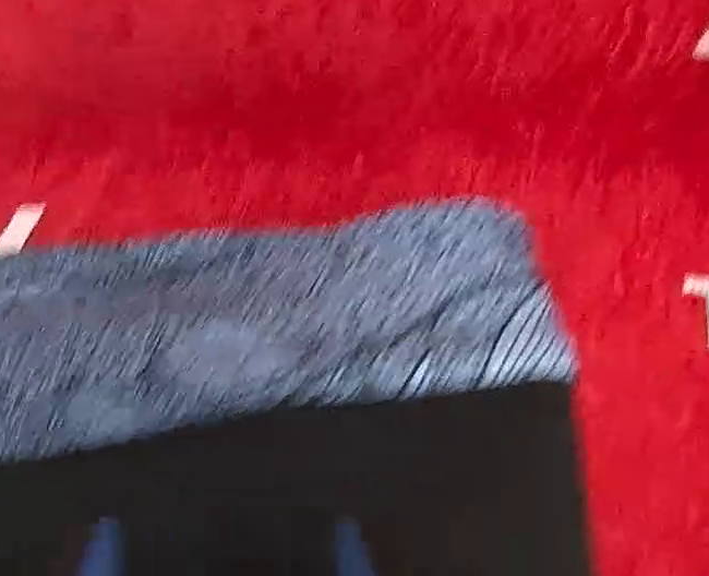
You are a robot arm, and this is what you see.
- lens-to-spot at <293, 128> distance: 24.5 cm
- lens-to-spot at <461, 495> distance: 14.6 cm
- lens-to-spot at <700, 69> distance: 19.3 cm
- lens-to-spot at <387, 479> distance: 14.8 cm
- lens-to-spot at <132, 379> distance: 15.9 cm
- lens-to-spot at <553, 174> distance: 23.9 cm
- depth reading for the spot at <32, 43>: 20.8 cm
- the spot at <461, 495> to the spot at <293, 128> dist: 15.2 cm
